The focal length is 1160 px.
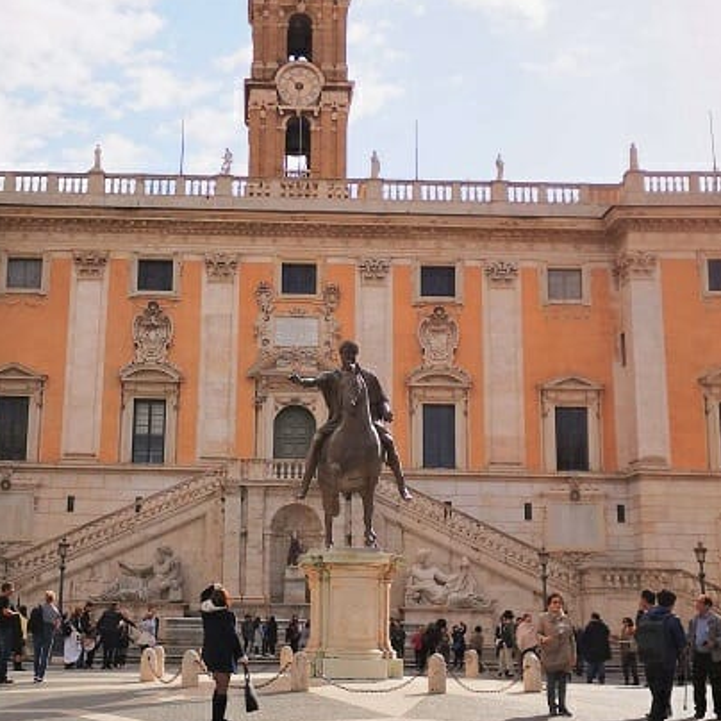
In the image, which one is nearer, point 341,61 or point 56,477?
point 56,477

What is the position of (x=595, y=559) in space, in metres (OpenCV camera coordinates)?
(7.39, 6.28, 36.97)

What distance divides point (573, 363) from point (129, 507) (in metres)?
15.7

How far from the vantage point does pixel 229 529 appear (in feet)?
109

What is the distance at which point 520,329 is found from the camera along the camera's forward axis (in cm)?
3948

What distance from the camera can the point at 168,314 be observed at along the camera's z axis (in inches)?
1517

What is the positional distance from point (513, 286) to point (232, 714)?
28.2m

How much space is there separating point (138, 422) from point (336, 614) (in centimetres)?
2091

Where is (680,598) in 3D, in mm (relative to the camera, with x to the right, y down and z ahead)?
(9056, 6757, 33348)

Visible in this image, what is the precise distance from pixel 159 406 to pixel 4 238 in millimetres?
7949

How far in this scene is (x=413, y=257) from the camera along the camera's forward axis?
39.8m

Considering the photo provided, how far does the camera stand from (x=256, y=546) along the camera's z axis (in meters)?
33.2

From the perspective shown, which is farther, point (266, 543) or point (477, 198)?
point (477, 198)

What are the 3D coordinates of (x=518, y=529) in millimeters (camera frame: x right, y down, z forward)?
(5040, 5404, 37358)

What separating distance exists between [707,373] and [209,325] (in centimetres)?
1636

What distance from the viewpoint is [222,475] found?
3399cm

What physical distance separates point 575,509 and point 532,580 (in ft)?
18.6

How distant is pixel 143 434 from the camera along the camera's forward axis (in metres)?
37.6

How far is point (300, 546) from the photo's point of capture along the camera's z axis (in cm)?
3459

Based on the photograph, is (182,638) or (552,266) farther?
(552,266)

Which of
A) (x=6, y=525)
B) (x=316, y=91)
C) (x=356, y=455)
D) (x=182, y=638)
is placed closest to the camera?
(x=356, y=455)

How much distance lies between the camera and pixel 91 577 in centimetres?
3233

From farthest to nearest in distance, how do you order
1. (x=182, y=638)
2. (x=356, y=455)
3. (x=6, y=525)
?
(x=6, y=525) → (x=182, y=638) → (x=356, y=455)
